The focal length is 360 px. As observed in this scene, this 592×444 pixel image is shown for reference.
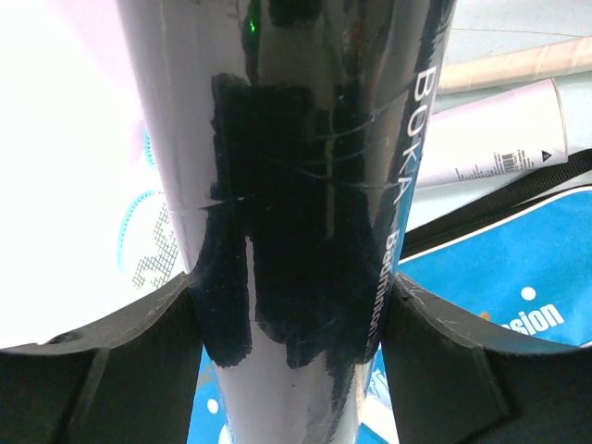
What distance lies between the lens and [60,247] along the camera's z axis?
2.025 ft

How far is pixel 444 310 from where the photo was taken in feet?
0.301

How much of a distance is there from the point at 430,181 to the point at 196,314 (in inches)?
10.39

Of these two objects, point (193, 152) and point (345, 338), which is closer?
point (193, 152)

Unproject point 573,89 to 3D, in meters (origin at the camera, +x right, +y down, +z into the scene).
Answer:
(0.227, -0.112, 0.296)

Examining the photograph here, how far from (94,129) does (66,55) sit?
0.366 ft

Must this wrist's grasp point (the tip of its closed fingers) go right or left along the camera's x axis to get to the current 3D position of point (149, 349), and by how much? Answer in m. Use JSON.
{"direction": "left", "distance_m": 0.032}

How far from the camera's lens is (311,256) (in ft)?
0.257

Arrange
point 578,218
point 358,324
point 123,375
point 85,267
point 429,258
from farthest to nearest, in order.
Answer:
point 85,267 → point 429,258 → point 578,218 → point 358,324 → point 123,375

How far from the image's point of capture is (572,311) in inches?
10.41

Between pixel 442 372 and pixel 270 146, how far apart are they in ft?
0.192

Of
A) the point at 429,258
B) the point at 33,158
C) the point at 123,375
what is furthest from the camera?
the point at 33,158

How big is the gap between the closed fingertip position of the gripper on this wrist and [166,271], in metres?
0.445

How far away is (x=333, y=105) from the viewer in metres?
0.061

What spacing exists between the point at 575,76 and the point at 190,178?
1.159ft

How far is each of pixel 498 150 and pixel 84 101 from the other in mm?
576

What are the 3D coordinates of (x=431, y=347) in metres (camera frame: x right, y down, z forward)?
(0.030, 0.028, 0.082)

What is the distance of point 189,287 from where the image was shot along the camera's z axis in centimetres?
10.8

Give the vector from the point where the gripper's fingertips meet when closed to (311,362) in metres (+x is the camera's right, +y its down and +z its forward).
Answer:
(0.005, 0.020, -0.050)

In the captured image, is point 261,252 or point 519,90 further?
point 519,90

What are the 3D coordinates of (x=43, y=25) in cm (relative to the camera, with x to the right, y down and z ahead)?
(-34.6, -27.0, 48.5)

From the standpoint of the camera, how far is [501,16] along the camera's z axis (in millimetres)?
337

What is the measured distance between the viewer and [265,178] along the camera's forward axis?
6.8 centimetres

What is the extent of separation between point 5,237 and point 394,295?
25.65 inches

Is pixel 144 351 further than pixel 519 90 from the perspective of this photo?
No

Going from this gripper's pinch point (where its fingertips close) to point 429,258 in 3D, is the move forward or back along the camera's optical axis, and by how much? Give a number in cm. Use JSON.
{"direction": "forward", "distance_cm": 18.1}

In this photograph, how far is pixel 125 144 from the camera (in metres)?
0.629
